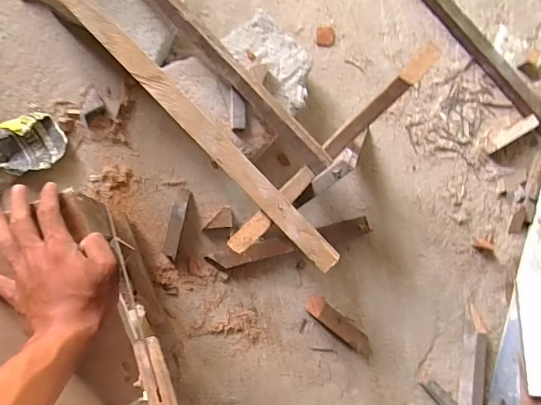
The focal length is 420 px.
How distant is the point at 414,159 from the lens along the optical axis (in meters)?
0.749

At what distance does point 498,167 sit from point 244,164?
512 millimetres

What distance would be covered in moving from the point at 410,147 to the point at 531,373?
1.365ft

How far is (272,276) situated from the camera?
2.223 feet

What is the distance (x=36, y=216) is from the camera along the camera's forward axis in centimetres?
38.0

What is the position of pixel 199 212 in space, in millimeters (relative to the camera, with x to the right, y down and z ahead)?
(-112, 16, 661)

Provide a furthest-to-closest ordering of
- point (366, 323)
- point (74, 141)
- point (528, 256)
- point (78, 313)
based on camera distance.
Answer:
point (528, 256) → point (366, 323) → point (74, 141) → point (78, 313)

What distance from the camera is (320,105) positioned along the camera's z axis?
727mm

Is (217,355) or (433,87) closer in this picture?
(217,355)

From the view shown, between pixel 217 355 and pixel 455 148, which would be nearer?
pixel 217 355

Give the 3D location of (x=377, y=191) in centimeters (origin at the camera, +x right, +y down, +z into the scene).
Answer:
(18.0, -1.8, 72.8)

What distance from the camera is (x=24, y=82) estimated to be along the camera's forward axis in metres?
0.627

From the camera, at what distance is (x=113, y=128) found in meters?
0.639

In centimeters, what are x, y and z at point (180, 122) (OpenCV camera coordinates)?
(-10.6, -9.4, 49.1)

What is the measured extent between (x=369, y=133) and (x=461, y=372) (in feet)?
1.394

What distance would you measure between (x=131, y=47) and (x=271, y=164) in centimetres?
29.5

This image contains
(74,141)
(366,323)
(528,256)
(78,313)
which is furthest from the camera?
(528,256)

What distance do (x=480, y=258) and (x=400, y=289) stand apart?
0.528 feet

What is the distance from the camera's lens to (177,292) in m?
0.642

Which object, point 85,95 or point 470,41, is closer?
point 85,95

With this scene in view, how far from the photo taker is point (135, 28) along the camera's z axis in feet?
1.973

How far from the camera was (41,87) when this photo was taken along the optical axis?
2.075ft

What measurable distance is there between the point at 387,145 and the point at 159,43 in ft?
1.340
